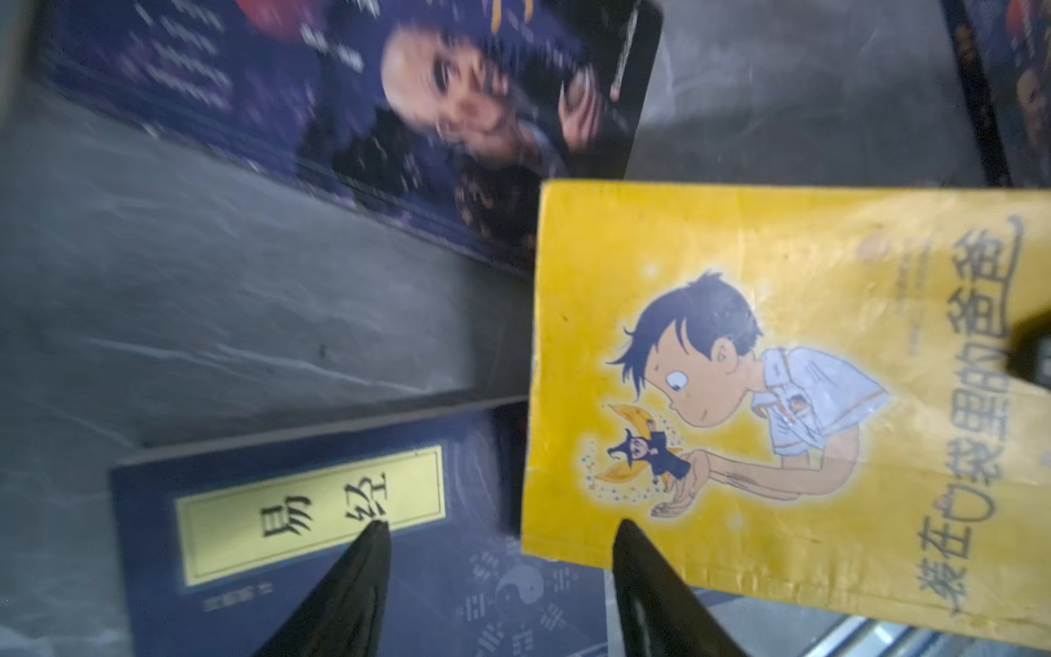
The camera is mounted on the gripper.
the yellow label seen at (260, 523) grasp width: 3.0 centimetres
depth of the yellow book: 12.7 centimetres
